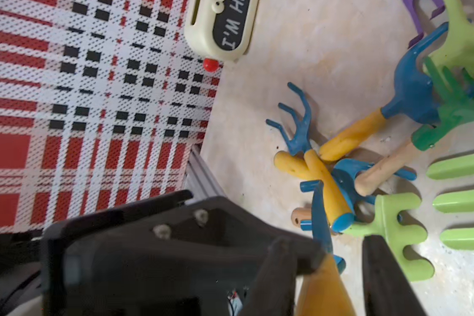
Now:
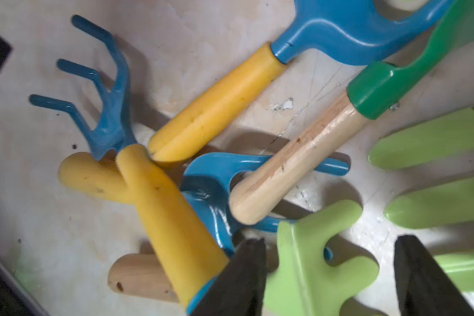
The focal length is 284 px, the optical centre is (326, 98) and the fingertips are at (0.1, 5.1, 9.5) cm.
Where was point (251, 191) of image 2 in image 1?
[364, 178]
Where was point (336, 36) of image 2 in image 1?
[411, 108]
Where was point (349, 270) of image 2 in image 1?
[410, 230]
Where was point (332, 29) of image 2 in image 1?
[410, 104]
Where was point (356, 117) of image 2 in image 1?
[414, 149]
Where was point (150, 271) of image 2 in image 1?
[312, 214]
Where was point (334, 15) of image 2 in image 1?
[411, 98]
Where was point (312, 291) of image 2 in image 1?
[389, 236]
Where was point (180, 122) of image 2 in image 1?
[334, 141]
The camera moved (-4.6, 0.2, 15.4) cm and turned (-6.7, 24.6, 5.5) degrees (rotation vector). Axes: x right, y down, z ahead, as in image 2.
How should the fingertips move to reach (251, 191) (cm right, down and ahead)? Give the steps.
Match in image 1: (364, 178)
Lens distortion: small, but non-square pixels can throw off triangulation
Depth by eye ≈ 14.1 cm
Right of the camera ≈ -3.7 cm
Down from the camera ≈ 4.3 cm
From the fingertips = (right, down, depth) - fingertips = (-3.7, 4.3, 14.1) - (0.1, 5.1, 9.5) = (-3.8, -0.8, 4.6) cm
Is that point where the fingertips would close? no
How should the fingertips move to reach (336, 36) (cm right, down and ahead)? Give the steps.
Match in image 1: (411, 108)
Lens distortion: small
Corrected for the turn = (411, 108) rotated by (6.7, -24.6, -5.5) degrees = (285, 72)
Shift in x = 285 - 336 = -51 px
Pixels from centre = 285 - 326 = -41 px
Depth = (focal length * move right - pixels from centre * move ahead) / shift = (284 * (-4.6) - (-41) * 15.4) / (-51) = (-1306.4 - (-631.4)) / (-51) = -675 / (-51) = 13.2 cm
Right of the camera ≈ 0.5 cm
Down from the camera ≈ -2.7 cm
From the fingertips = (right, down, depth) - fingertips = (0.5, -2.7, 13.2) - (0.1, 5.1, 9.5) = (0.4, -7.8, 3.7) cm
Is that point where the fingertips would close? no
